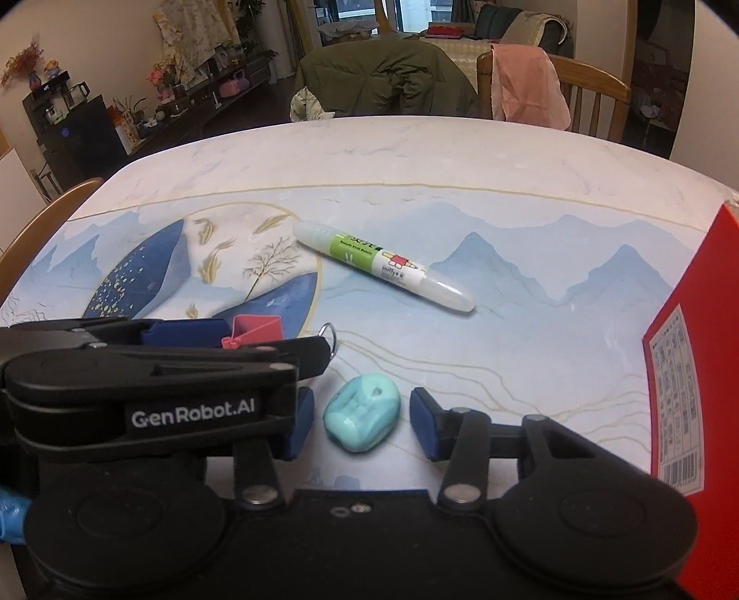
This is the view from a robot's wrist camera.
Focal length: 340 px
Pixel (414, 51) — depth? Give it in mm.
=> 796
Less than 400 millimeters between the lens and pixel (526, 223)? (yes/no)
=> Yes
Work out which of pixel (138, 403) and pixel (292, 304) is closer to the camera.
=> pixel (138, 403)
